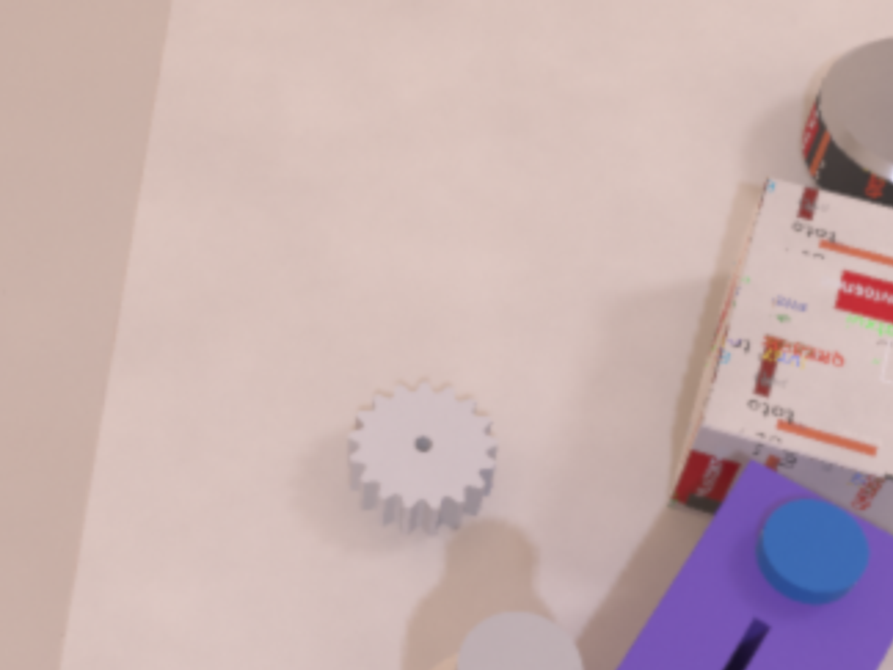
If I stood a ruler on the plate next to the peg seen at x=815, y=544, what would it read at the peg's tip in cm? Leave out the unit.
0.9
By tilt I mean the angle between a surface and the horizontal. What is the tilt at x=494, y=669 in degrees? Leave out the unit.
0
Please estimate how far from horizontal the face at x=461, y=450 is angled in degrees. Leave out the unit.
0
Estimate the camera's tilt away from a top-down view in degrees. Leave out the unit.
36
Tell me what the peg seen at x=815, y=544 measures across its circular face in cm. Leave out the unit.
3.2
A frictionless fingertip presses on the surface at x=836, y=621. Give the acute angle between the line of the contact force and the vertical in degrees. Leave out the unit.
0
